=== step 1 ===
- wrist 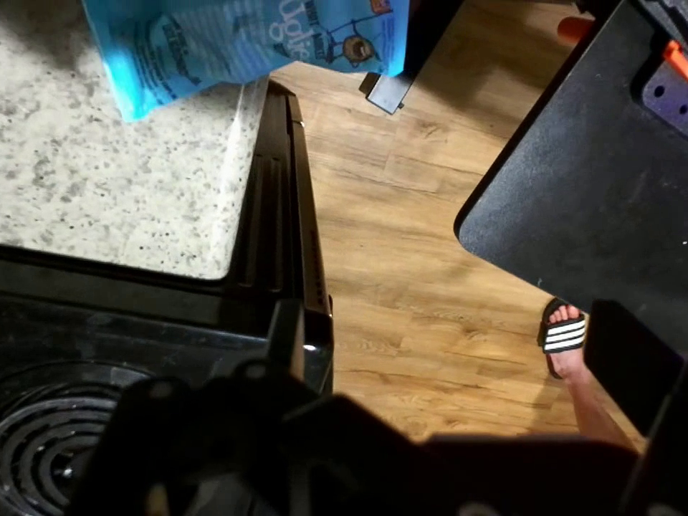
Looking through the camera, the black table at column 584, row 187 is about 40 centimeters away.
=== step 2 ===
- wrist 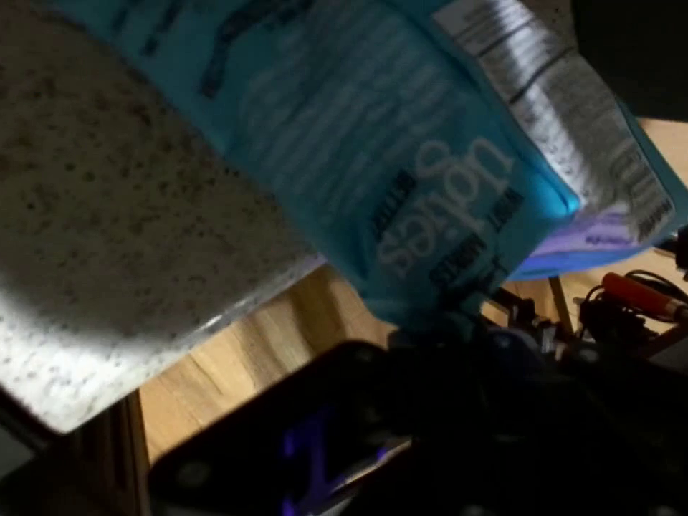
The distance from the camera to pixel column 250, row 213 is 22 centimeters.
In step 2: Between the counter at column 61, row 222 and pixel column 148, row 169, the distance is 4 centimeters.
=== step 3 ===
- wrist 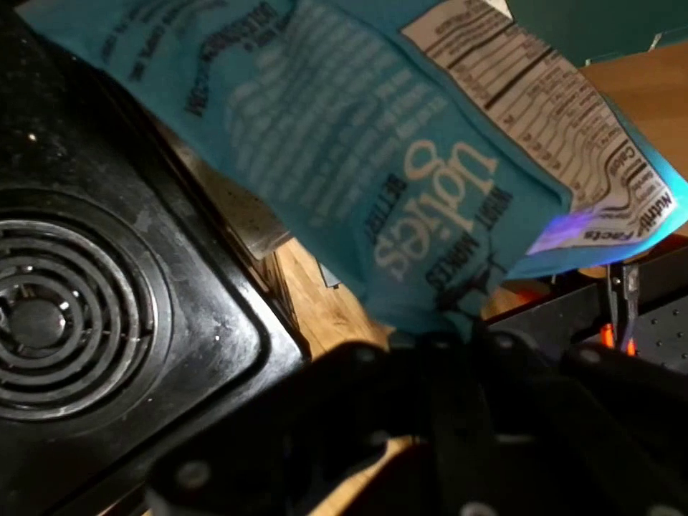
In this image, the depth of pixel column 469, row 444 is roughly 9 centimeters.
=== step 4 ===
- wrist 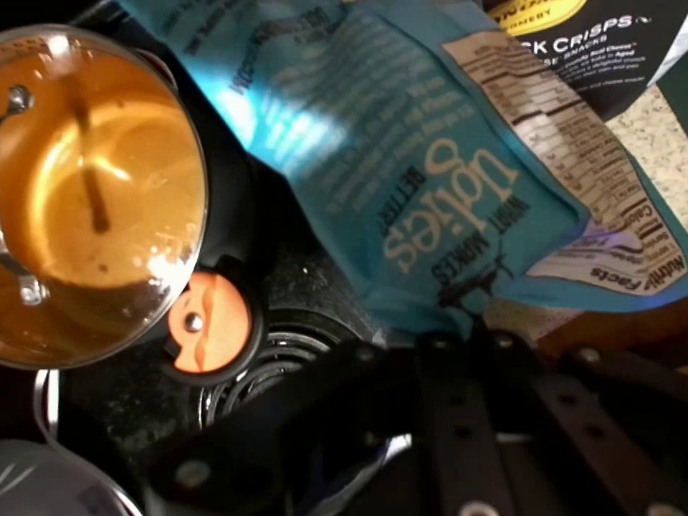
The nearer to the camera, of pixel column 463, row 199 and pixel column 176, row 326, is pixel column 463, row 199.
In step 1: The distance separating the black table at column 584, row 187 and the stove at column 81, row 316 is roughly 37 centimeters.
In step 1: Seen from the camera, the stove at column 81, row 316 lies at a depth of 34 centimeters.
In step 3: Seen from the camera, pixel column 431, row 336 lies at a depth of 13 centimeters.
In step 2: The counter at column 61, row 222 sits 19 centimeters from the camera.
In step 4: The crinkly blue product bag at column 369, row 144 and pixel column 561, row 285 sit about 6 centimeters from each other.
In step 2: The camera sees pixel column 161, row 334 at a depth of 22 centimeters.
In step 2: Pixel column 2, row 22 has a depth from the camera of 16 centimeters.
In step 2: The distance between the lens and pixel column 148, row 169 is 20 centimeters.
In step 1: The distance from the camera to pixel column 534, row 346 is 161 centimeters.
